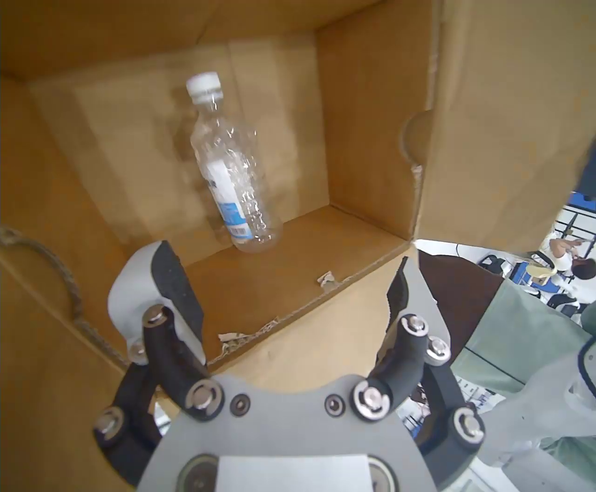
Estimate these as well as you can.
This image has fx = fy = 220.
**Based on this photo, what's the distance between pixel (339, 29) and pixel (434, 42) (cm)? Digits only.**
11.3

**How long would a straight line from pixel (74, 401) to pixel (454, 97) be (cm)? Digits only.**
32.4

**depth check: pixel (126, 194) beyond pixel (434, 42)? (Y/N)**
Y

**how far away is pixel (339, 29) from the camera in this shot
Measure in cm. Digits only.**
22.7

